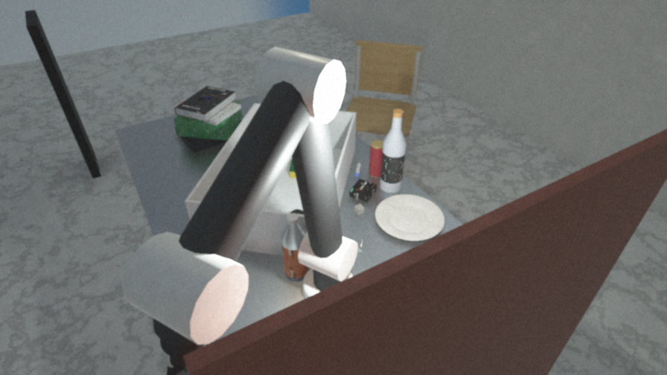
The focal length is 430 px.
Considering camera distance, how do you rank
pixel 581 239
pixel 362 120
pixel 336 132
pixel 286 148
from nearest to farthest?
pixel 286 148 < pixel 581 239 < pixel 336 132 < pixel 362 120

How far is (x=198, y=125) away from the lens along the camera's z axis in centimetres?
168.9

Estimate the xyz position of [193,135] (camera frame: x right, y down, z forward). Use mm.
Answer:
(-559, -210, 1722)

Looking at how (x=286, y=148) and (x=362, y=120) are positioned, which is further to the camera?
(x=362, y=120)

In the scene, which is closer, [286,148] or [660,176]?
[286,148]

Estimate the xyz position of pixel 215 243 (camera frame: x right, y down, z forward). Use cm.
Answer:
(-15.0, 7.2, 54.7)

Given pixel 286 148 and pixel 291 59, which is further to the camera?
pixel 291 59

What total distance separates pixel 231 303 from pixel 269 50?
40.7cm

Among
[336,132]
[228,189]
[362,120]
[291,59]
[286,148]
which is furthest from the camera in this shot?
[362,120]

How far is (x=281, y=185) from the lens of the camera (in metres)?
1.537

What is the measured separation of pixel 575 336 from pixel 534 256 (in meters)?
1.695

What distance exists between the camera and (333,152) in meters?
1.701

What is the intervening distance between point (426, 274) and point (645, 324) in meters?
2.175

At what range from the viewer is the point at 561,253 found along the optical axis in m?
0.746

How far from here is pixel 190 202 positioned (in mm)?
1212

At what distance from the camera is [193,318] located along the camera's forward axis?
492 millimetres

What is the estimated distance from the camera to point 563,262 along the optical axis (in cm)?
77.9

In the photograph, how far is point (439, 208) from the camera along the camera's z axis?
4.662 ft

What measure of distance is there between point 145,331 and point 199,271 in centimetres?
182.2

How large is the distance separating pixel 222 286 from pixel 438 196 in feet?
8.123

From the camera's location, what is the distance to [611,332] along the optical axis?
2.059 metres

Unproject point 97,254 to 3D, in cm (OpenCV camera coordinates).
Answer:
(-134.5, 38.3, 244.8)

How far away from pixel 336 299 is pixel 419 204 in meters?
1.031
